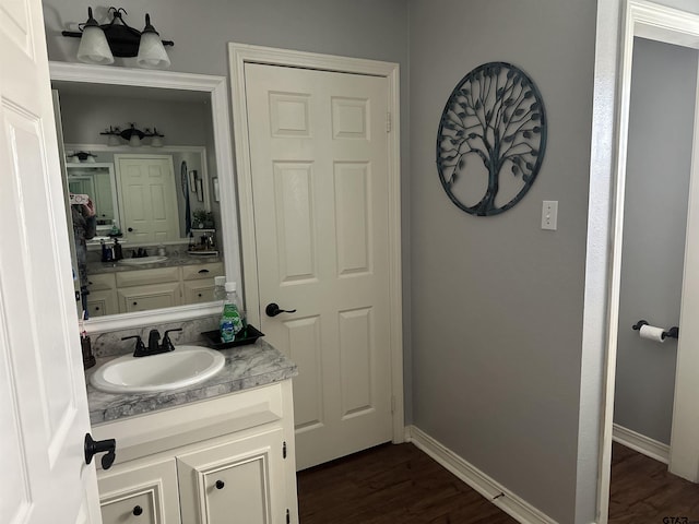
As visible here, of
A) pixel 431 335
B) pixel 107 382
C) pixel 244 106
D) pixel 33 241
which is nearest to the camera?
pixel 33 241

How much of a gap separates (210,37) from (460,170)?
48.6 inches

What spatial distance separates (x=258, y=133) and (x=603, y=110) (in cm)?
139

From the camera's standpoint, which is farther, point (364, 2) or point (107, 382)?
point (364, 2)

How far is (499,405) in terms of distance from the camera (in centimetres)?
210

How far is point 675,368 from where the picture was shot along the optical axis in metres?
2.31

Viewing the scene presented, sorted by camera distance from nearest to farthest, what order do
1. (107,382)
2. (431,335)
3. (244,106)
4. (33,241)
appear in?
(33,241) < (107,382) < (244,106) < (431,335)

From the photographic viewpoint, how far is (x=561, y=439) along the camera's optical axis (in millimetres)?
1828

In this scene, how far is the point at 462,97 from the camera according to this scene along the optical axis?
2.13 m

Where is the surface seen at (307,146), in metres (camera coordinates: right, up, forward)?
(-0.20, 0.55, 2.26)

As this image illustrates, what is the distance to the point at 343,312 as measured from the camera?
97.4 inches

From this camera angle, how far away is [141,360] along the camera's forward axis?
5.82 ft

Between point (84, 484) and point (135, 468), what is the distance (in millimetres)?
522

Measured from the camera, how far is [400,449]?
2.63 meters

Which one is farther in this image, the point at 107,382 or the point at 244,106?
the point at 244,106

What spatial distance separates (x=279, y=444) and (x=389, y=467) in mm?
1026

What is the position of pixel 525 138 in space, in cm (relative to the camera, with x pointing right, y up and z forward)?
(69, 49, 184)

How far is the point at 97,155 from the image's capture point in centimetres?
183

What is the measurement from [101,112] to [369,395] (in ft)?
6.14

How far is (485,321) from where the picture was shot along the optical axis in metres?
2.13

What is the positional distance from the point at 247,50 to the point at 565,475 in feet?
7.17

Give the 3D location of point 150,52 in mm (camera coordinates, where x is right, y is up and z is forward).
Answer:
(-733, 770, 1728)

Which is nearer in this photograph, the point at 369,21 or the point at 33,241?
the point at 33,241
